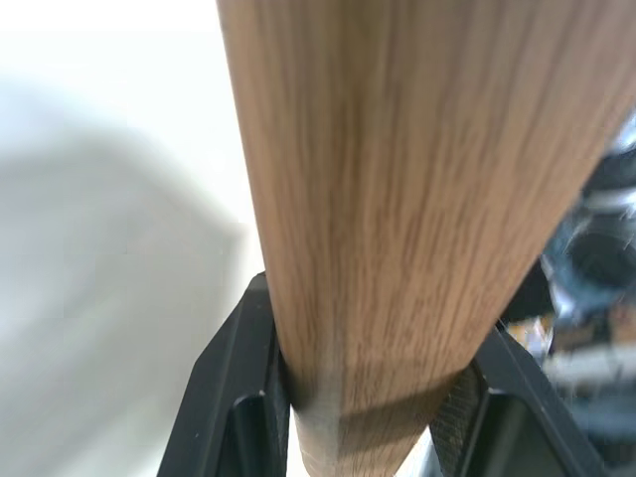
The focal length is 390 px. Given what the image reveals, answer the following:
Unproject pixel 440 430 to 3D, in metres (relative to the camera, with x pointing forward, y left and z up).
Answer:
(0.069, -0.022, -0.034)

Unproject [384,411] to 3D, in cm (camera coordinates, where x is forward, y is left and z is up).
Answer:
(6.3, -1.1, -2.8)

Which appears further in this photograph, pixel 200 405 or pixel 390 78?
pixel 200 405

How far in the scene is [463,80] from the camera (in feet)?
0.113

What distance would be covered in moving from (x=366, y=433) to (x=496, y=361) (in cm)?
2.6

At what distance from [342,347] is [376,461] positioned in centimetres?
4.3

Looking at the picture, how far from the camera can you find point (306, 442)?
79mm

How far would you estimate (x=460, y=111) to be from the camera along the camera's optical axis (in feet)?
0.119

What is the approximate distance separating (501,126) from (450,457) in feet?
0.180

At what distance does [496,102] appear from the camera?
0.036 metres

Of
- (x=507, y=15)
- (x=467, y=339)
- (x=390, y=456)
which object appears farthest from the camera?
(x=390, y=456)

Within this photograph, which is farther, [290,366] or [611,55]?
[290,366]

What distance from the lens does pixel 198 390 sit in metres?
0.058

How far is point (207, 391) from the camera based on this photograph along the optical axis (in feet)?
0.189

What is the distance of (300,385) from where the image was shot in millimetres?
63

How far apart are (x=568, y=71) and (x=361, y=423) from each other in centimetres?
5.7

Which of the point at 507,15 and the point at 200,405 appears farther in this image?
the point at 200,405

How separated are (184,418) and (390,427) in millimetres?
35

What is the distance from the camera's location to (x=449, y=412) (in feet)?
0.213

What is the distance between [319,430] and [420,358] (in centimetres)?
2.6

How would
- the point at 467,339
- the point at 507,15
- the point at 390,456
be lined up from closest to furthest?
the point at 507,15, the point at 467,339, the point at 390,456

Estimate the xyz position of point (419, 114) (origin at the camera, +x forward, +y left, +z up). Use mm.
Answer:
(36, -9, 12)

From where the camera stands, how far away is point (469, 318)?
5.3 centimetres
